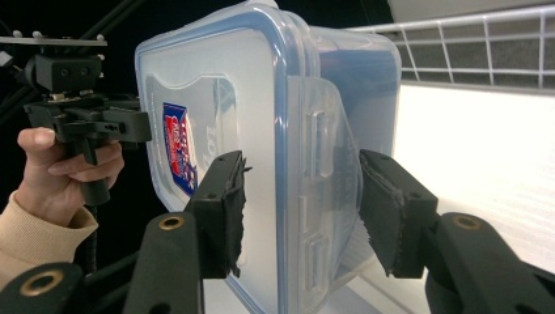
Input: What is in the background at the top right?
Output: There is a white wire rack or basket at the top right.
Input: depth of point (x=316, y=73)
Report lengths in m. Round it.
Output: 0.08 m
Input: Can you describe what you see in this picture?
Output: A clear plastic container with a latching lid is between two black gripper fingers, near a white wire rack, while a hand holds another black gripper device on the left.
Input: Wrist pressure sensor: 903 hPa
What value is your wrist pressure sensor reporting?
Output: 903 hPa
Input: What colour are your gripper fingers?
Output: My gripper fingers are black.
